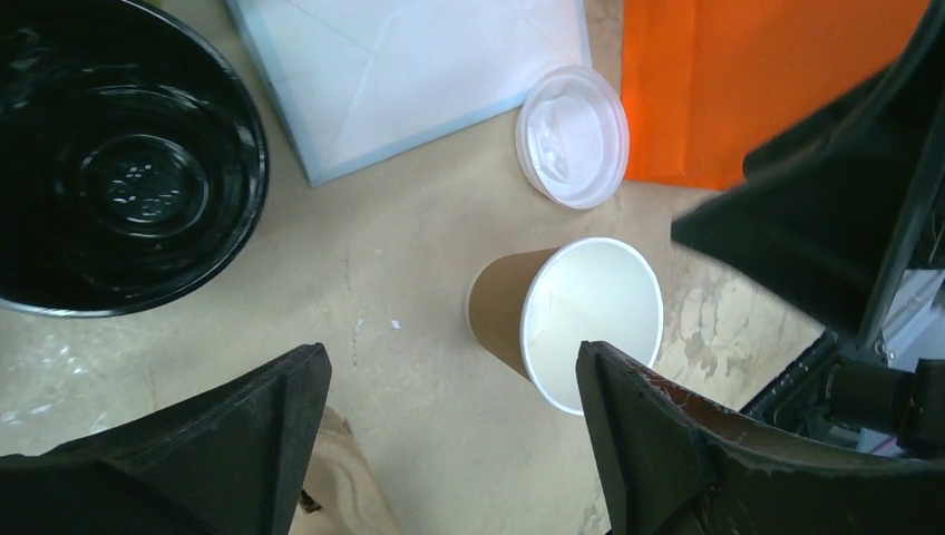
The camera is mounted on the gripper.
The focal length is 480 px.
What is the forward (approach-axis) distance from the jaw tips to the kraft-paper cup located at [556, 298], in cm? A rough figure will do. 12 cm
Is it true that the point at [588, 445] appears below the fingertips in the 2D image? yes
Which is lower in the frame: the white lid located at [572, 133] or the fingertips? the fingertips
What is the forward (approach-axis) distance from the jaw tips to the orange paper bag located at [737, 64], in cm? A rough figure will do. 20 cm
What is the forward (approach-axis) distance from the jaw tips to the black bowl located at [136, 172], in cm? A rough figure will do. 9 cm
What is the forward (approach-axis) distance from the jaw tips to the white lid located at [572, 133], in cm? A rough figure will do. 21 cm
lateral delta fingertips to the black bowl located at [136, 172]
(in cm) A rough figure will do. 14 cm to the left
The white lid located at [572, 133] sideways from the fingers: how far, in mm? 72 mm to the right
